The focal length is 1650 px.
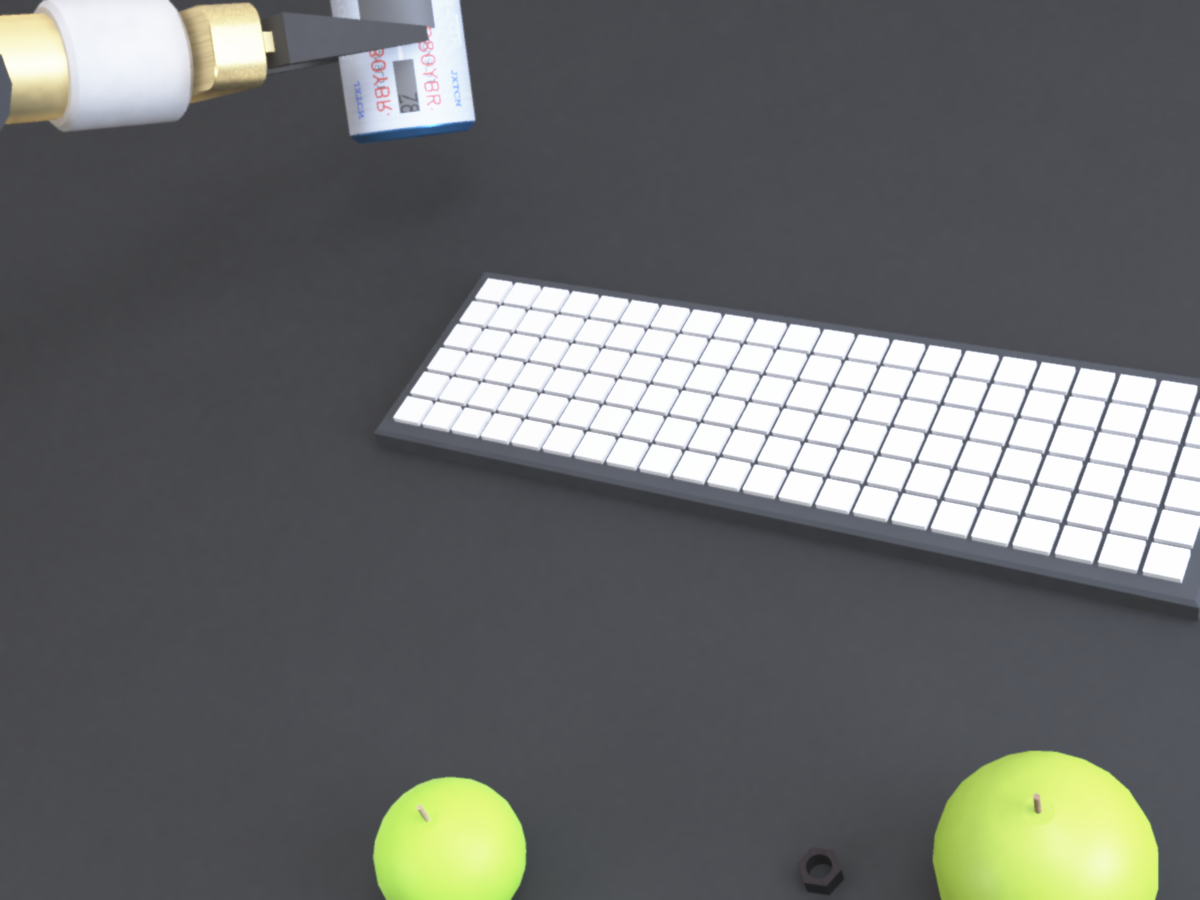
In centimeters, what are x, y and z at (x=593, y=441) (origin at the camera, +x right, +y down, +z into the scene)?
(-0.3, -0.4, 84.8)

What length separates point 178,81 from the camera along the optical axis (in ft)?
2.822

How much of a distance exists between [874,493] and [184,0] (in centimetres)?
79.6

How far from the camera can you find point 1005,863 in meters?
0.584

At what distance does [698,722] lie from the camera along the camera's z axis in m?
0.739

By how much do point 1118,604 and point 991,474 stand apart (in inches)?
3.41

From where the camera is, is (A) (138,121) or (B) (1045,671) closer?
(B) (1045,671)

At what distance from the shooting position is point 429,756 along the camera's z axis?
76.3 centimetres

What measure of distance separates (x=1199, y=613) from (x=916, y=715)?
0.127m

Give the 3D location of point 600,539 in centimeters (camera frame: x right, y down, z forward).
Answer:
(0.0, 4.5, 82.5)

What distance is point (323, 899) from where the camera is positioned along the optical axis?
0.727m

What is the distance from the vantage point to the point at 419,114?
940 millimetres

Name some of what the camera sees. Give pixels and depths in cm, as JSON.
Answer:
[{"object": "nut", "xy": [815, 860], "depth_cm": 67.5}]

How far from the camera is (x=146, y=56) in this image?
0.846 meters

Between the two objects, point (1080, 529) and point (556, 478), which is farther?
point (556, 478)

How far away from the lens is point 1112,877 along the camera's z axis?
0.578 metres

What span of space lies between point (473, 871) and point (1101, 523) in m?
0.314

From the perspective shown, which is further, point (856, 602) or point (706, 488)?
point (706, 488)
